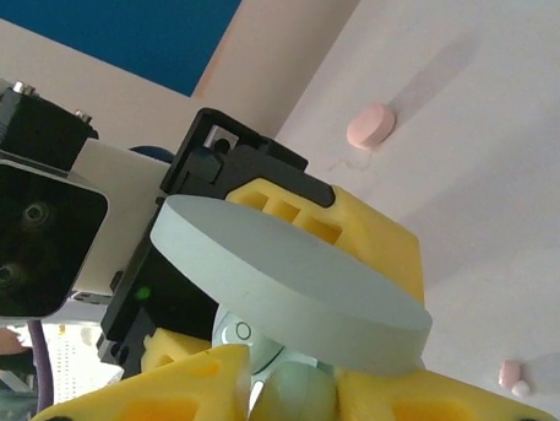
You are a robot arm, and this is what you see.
From the lens, the pink case at (370, 125) is about 54.2 centimeters away.
Relative to the camera, the lid at (289, 279) sits at a depth of 7.8 centimeters.
Pixel (202, 12) lies at roughly 65.1 centimeters from the camera.
Checking pixel (368, 347) against pixel (152, 266), the farther from the camera turns out to be pixel (152, 266).
From the viewpoint, pixel (374, 85) is farther than pixel (430, 149) by approximately 9.5 centimeters.
Judging by eye, pixel (183, 297) is 18.5 centimeters from the camera.
